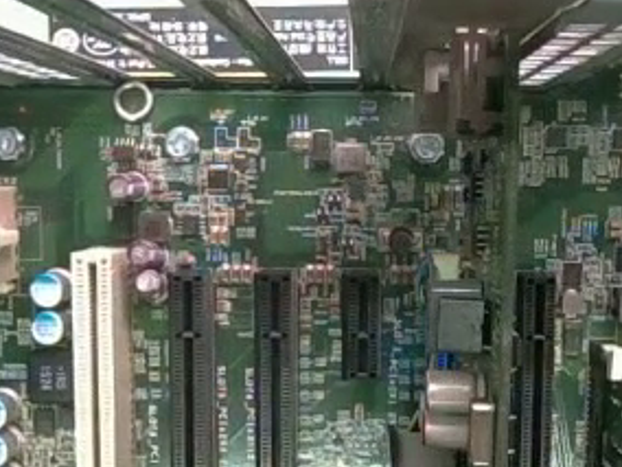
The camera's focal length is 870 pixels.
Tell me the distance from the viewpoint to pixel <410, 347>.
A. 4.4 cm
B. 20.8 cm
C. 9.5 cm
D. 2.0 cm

B

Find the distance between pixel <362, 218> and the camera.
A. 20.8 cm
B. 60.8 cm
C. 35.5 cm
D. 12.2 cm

A

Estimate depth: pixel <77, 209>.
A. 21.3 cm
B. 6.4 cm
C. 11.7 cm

A

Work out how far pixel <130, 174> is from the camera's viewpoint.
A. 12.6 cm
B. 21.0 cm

B

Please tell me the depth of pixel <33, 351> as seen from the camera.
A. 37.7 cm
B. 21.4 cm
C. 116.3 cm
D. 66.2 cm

B

